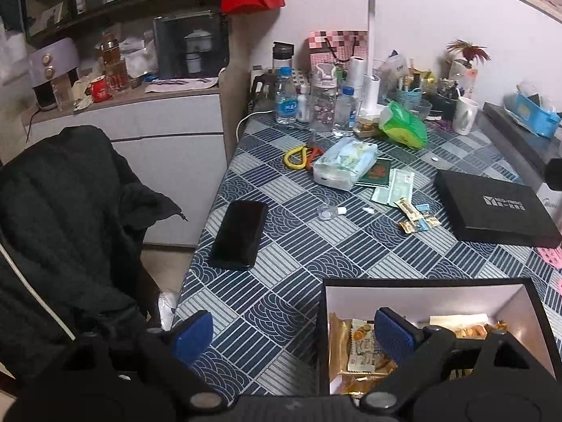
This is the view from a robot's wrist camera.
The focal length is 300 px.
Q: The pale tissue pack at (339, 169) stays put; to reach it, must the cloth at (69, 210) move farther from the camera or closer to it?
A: farther
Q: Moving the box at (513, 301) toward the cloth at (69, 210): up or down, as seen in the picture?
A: up
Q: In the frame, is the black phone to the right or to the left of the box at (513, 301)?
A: left
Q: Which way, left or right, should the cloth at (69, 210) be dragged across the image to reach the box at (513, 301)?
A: right
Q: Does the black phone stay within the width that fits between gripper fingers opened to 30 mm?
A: nope
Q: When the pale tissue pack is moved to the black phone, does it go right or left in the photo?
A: left
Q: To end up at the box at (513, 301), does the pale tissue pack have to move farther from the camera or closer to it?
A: closer
